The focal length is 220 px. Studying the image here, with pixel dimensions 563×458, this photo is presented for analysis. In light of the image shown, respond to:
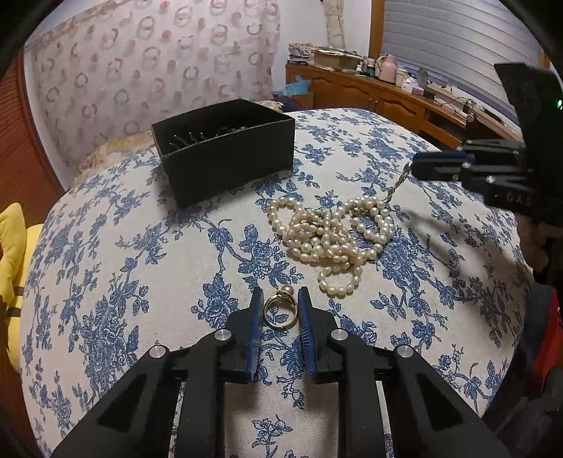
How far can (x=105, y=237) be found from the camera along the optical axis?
0.164 metres

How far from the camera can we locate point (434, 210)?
0.189m

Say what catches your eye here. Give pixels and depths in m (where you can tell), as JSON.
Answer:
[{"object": "pearl", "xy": [288, 290], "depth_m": 0.133}, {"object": "thin silver chain", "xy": [396, 185]}, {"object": "wooden dresser", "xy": [387, 95], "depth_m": 1.061}, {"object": "blue-flowered cloth", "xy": [141, 246], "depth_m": 0.157}, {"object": "open black box", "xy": [225, 165], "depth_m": 0.179}]

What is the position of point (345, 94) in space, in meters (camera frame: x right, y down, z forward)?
(0.498, -1.127, 1.347)

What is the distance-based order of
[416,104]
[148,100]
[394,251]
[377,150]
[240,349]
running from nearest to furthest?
1. [240,349]
2. [394,251]
3. [377,150]
4. [416,104]
5. [148,100]

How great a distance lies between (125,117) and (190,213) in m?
1.999

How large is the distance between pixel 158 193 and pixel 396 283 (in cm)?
23.9

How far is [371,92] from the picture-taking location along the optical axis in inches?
45.50

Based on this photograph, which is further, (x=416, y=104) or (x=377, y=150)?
(x=416, y=104)

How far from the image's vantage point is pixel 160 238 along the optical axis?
16.3cm

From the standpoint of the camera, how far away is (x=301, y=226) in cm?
15.1

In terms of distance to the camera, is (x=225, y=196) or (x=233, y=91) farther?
(x=233, y=91)

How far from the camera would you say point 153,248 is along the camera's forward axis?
0.156 m

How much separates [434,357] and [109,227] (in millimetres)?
301

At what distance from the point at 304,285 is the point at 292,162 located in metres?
0.142

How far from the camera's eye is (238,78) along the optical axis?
63.11 inches

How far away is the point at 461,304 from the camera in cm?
12.0

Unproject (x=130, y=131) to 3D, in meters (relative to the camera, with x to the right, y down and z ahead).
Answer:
(-1.360, -0.976, 1.425)
